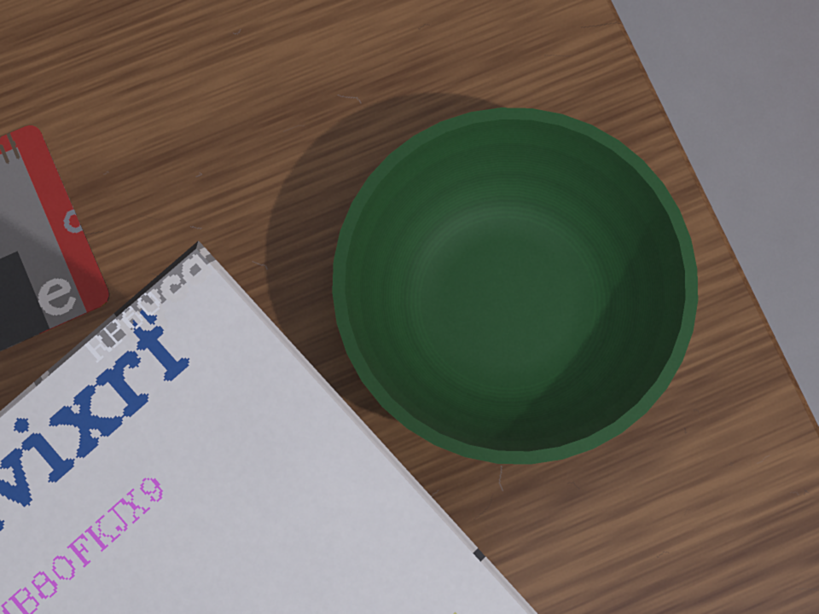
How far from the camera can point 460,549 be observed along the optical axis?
129 mm

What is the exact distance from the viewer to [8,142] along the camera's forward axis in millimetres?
329

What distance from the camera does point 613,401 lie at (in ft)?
0.974

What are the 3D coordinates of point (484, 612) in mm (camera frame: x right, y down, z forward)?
(8, 32, 128)

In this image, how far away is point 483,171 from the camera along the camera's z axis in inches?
12.39

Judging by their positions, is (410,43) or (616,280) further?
(410,43)

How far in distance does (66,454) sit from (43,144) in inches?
8.49

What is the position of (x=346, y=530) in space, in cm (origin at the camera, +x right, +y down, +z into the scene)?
(-0.7, 2.3, 12.9)

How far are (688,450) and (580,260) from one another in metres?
0.056

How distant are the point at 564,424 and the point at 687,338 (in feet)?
0.117

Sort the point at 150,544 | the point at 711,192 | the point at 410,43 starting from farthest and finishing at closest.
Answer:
the point at 711,192, the point at 410,43, the point at 150,544

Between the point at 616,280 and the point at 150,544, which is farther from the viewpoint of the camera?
the point at 616,280

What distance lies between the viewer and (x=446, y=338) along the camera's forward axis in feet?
1.035

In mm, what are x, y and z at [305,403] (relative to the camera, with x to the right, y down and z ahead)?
(-11, 10, 132)

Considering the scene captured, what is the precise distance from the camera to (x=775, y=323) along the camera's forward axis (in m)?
1.191

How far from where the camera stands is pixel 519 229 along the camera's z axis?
321 mm

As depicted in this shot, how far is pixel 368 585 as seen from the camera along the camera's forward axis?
12.8cm

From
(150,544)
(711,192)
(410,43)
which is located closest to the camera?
(150,544)

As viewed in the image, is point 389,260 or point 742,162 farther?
point 742,162

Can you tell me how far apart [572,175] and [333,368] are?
0.078 m

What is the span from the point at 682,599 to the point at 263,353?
20.4 cm

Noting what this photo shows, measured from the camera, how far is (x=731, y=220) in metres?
1.211

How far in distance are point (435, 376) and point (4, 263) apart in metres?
0.117
